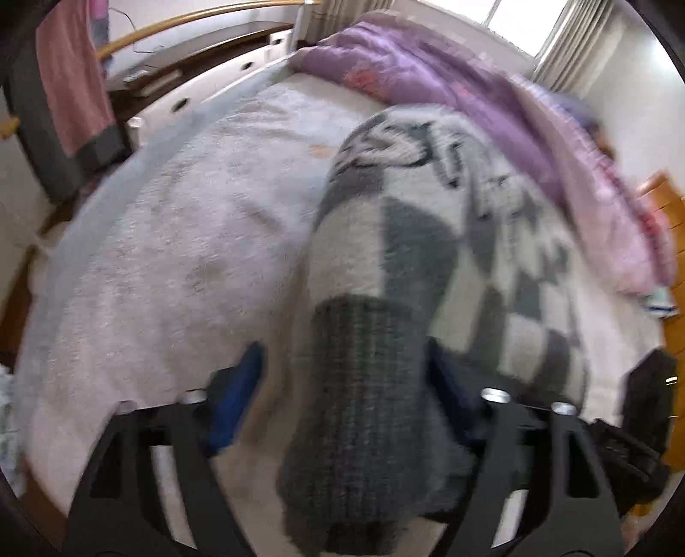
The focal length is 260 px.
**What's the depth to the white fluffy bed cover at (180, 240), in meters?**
0.218 m

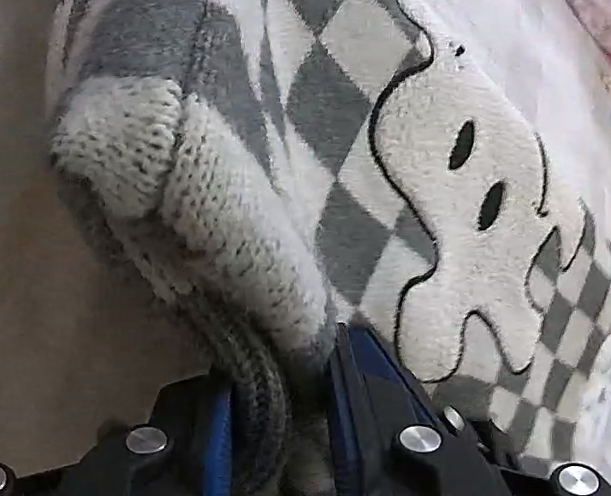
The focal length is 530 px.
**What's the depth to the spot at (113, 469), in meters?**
0.071 m

